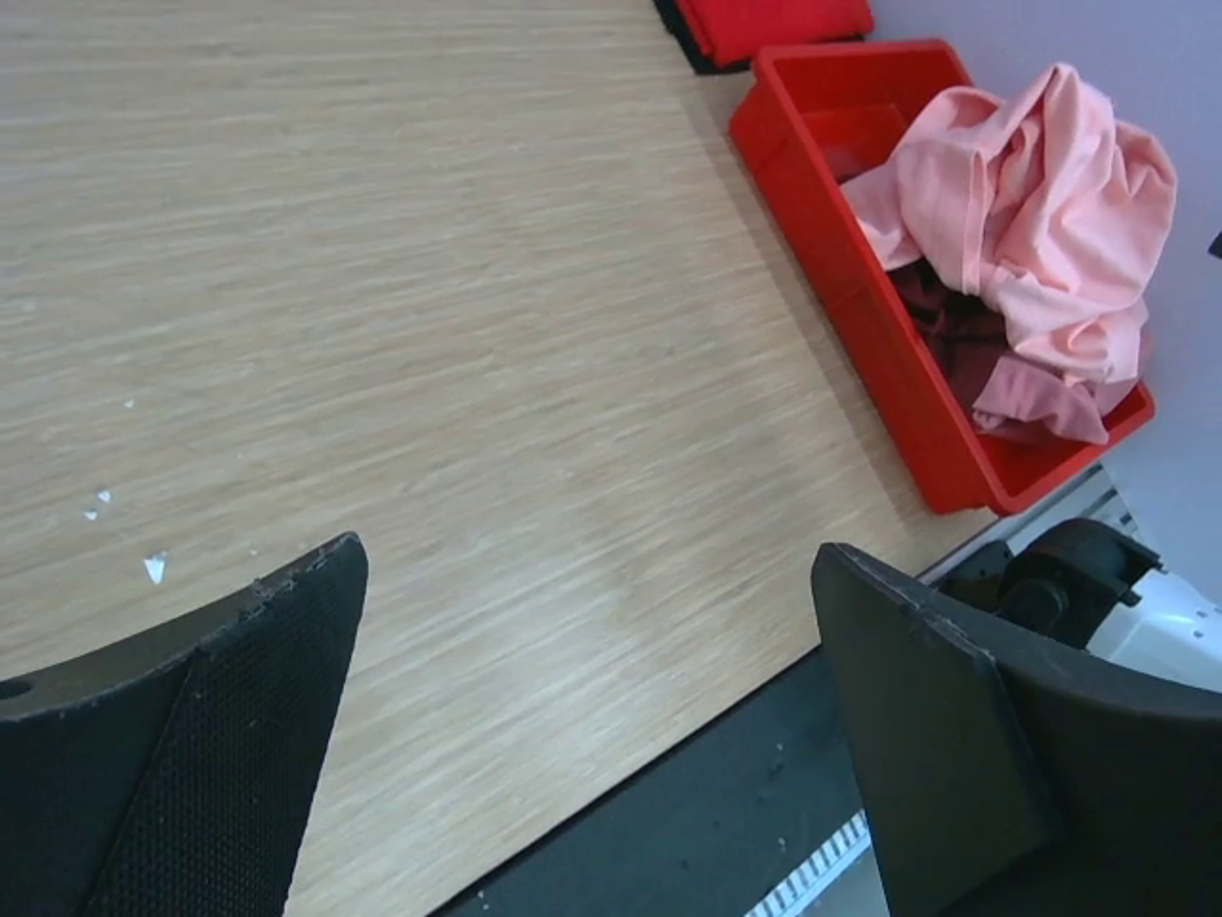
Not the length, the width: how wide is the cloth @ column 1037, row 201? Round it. The cloth @ column 1037, row 201 is roughly 23 cm across.
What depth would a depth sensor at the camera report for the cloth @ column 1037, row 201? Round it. Along the camera's viewing axis, the cloth @ column 1037, row 201 is 58 cm out.
